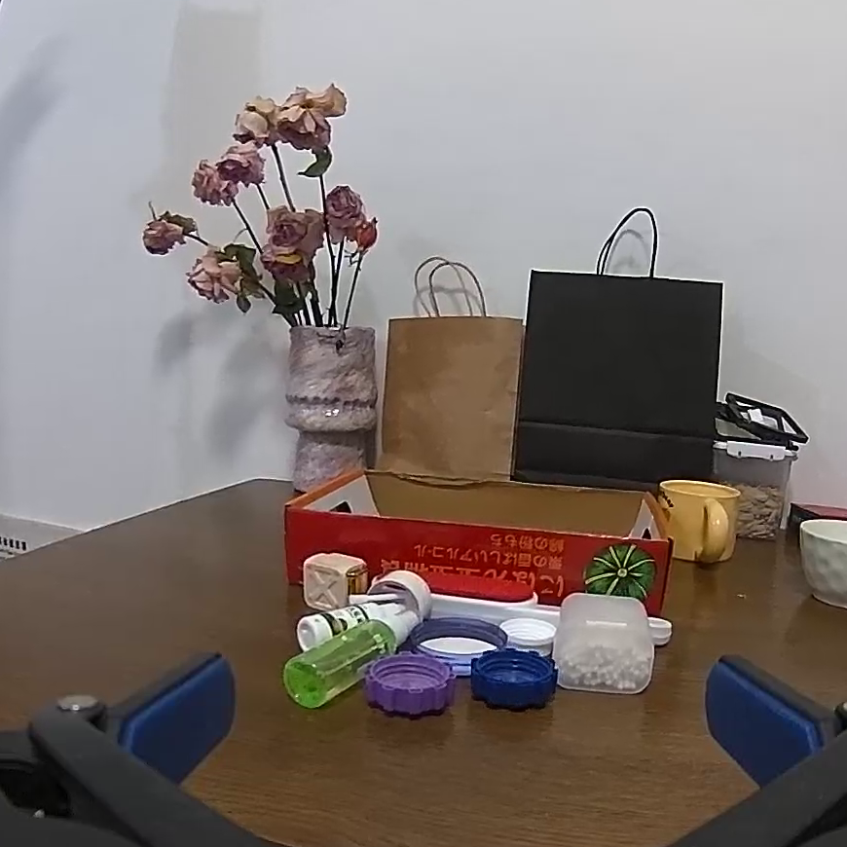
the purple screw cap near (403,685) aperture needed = 5.2 cm
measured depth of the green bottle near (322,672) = 40.7 cm
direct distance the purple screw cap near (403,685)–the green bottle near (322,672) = 4.8 cm
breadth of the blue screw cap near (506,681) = 5.1 cm
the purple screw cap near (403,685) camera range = 40.5 cm
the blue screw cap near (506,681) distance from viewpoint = 41.7 cm
